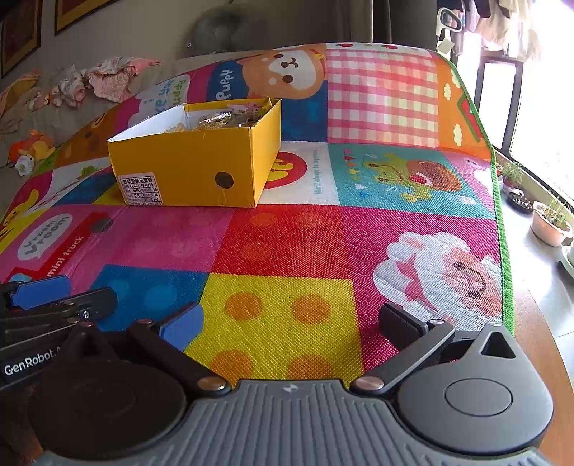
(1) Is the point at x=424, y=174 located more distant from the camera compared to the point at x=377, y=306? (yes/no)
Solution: Yes.
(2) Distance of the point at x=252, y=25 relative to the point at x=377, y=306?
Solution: Approx. 121.2 cm.
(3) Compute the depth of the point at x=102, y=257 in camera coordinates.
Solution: Approx. 19.3 cm.
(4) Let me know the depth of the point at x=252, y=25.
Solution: Approx. 86.3 cm.
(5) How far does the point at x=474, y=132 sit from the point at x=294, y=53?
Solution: Approx. 35.5 cm.
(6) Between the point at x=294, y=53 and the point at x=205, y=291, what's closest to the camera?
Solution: The point at x=205, y=291.
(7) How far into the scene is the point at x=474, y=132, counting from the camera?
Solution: Approx. 37.6 cm.
